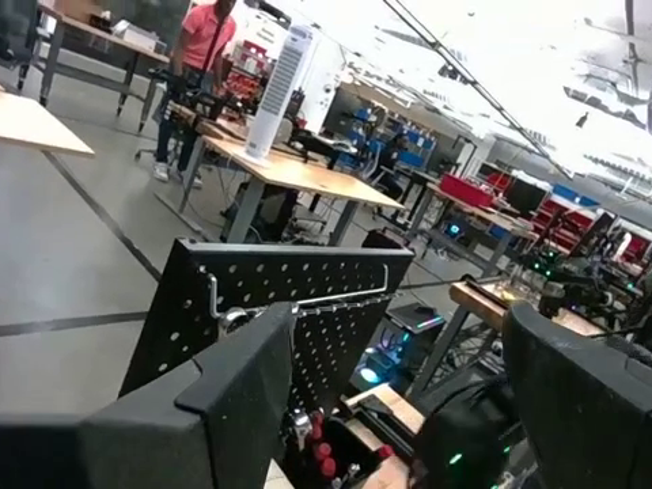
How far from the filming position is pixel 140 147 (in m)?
5.147

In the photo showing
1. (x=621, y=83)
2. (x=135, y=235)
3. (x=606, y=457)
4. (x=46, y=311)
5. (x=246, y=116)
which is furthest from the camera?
(x=621, y=83)

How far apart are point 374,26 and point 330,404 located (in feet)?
18.362

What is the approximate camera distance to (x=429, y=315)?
254.3 centimetres

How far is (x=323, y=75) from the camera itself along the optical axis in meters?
4.824

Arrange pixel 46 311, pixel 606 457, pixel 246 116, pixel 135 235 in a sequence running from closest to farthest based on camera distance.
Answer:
pixel 606 457, pixel 46 311, pixel 135 235, pixel 246 116

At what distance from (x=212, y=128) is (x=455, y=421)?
340.5 centimetres

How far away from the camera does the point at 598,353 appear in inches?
2.90

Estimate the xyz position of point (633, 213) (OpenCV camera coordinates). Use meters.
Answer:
(3.572, -0.357, 4.817)

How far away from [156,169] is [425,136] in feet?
10.087

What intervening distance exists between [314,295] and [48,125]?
7.355 feet

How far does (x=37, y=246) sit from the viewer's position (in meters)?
2.608

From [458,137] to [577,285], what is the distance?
12.583 ft

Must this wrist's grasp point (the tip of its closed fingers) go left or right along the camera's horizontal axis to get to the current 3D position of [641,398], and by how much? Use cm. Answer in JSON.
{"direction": "right", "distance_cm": 2.6}

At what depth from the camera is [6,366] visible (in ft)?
5.777

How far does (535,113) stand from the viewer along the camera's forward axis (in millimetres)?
5098

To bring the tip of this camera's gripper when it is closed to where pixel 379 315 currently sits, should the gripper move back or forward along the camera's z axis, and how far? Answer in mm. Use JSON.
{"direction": "forward", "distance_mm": 371}

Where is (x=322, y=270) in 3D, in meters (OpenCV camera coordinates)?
(-0.002, 0.022, 0.362)

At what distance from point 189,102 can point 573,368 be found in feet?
13.707

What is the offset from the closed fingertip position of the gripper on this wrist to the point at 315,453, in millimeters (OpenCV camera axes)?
(-29, 197, 349)

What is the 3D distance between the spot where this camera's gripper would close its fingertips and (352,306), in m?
0.311

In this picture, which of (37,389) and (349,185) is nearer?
(37,389)

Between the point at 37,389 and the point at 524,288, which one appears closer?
the point at 37,389

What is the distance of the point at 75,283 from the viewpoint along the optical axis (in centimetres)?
242.3

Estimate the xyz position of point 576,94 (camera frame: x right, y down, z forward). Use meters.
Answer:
(2.908, -1.745, 4.879)

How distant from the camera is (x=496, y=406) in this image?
0.561 meters

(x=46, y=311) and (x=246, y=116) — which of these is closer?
(x=46, y=311)
